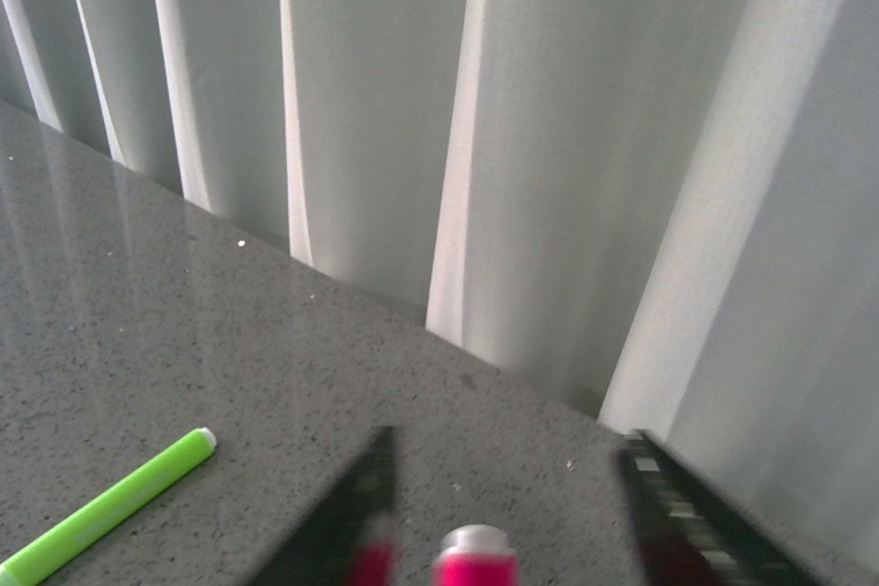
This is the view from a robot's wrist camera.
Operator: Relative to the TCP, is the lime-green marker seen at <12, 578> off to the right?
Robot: nope
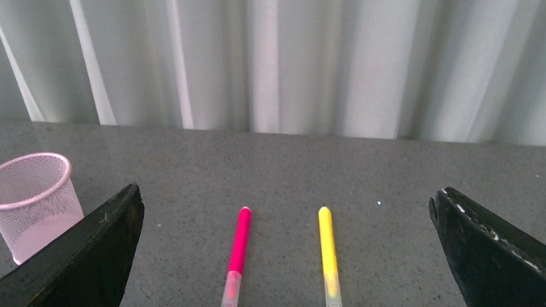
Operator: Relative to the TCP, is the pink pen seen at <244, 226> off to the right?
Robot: nope
